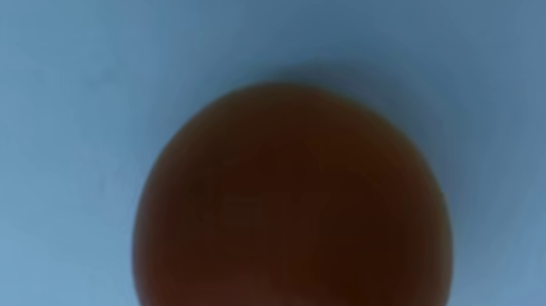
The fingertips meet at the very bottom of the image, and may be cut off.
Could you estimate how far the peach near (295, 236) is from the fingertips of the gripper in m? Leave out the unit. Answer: 0.020
